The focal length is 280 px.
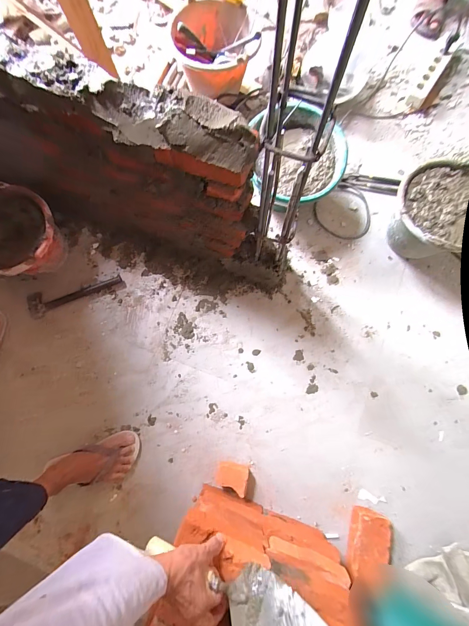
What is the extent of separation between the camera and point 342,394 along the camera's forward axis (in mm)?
767

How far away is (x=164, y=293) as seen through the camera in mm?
836

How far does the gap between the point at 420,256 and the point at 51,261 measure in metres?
1.07

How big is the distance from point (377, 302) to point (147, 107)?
2.368 feet

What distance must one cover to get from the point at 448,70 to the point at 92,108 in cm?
118.0

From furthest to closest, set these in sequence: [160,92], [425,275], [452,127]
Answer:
1. [452,127]
2. [425,275]
3. [160,92]

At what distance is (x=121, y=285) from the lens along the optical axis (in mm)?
837

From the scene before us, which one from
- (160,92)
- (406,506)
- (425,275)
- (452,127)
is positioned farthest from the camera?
(452,127)

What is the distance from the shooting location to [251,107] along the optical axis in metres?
0.94

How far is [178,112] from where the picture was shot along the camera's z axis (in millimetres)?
398

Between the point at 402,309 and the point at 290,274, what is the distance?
0.33 m

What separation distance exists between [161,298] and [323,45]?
0.89 meters

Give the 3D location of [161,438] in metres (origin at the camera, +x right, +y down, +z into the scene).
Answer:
(-0.196, 0.334, 0.757)

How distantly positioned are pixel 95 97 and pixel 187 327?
540mm

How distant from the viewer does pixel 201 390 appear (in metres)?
0.78

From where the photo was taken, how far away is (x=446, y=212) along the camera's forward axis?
27.54 inches

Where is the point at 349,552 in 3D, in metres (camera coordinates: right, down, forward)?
(0.269, 0.557, 0.659)

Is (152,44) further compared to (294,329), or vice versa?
(152,44)

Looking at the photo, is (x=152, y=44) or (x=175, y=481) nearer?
(x=175, y=481)

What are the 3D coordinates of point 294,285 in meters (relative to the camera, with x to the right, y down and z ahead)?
(0.177, -0.082, 0.830)

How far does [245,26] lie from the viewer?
33.05 inches

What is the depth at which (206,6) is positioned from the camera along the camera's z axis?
2.585 feet
